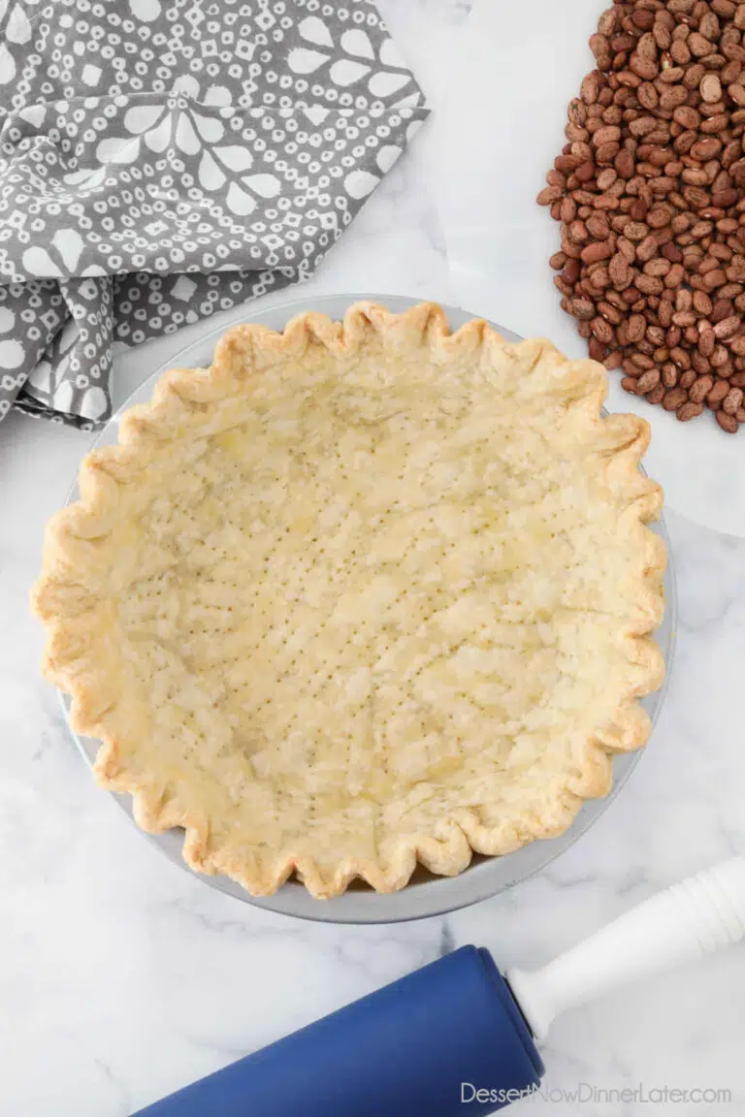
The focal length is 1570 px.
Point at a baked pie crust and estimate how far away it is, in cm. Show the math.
Position in the image: (360, 597)
Edges: (74, 696), (659, 499)
Apparent size = sqrt((659 - 74)^2 + (696 - 499)^2) = 617 px
Actual size: about 24.9 cm
Depth = focal length * actual size / apparent size = 1570 * 24.9 / 617 = 63.4 cm
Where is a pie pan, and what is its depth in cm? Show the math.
Position in the image: (420, 884)
Edges: (264, 313), (447, 907)
Apparent size = sqrt((447 - 264)^2 + (907 - 313)^2) = 622 px
Actual size: about 24.1 cm
Depth = focal length * actual size / apparent size = 1570 * 24.1 / 622 = 60.8 cm
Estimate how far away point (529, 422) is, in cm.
61.8
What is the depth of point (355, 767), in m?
0.65
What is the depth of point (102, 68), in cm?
67.4
